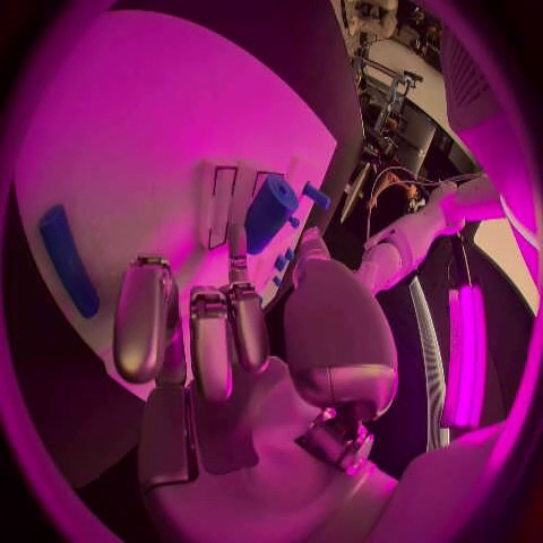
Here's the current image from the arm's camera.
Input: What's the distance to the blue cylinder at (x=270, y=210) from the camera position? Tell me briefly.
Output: The range from the camera to the blue cylinder at (x=270, y=210) is 0.115 metres.
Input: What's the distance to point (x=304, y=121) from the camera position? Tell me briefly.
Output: The range from the camera to point (x=304, y=121) is 0.139 metres.
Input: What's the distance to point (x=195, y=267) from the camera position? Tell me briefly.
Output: The range from the camera to point (x=195, y=267) is 0.129 metres.
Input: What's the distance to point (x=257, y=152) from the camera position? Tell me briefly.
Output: The range from the camera to point (x=257, y=152) is 0.116 metres.
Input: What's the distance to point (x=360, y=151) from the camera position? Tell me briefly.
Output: The range from the camera to point (x=360, y=151) is 0.474 metres.
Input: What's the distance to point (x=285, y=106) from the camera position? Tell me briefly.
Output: The range from the camera to point (x=285, y=106) is 0.107 metres.
